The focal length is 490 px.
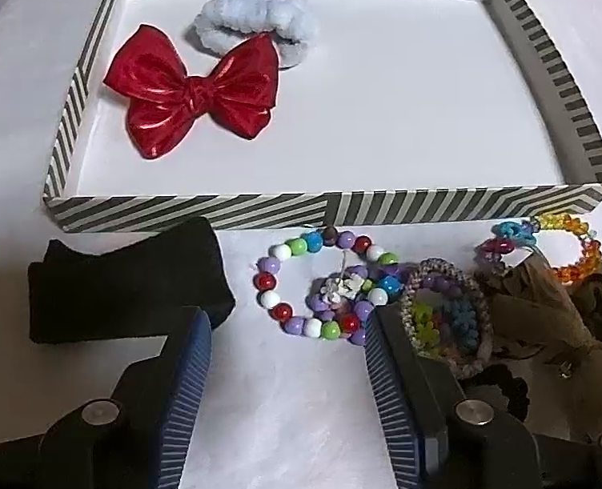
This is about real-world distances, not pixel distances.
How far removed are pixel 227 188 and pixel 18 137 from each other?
15.4cm

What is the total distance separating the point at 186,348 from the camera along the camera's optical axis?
0.334 feet

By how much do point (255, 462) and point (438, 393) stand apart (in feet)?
0.50

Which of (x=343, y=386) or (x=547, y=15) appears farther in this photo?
(x=547, y=15)

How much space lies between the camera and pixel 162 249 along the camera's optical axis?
0.708 feet

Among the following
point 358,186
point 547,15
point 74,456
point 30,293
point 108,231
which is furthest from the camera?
point 547,15

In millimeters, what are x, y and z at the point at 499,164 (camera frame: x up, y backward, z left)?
(49, -295, -128)

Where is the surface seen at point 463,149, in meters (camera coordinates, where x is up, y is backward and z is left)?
(0.059, -0.299, -0.105)

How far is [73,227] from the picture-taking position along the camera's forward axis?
0.823ft

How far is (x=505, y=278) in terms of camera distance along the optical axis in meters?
0.24

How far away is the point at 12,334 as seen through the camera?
0.747ft

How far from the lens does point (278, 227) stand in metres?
0.26

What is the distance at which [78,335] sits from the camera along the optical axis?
0.22 metres

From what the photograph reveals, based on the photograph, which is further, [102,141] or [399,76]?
[399,76]

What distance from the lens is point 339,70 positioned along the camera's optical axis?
12.70 inches

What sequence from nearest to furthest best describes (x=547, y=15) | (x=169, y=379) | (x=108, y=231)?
(x=169, y=379)
(x=108, y=231)
(x=547, y=15)

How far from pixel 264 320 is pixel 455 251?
0.11 meters

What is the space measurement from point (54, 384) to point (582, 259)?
30.4 centimetres

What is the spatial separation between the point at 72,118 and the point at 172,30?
4.74 inches

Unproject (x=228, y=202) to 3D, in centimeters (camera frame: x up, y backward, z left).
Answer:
(2.0, -23.5, 3.5)

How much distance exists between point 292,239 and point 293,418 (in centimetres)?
9.2

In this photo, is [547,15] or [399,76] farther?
[547,15]

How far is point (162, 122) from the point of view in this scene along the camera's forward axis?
0.28 metres
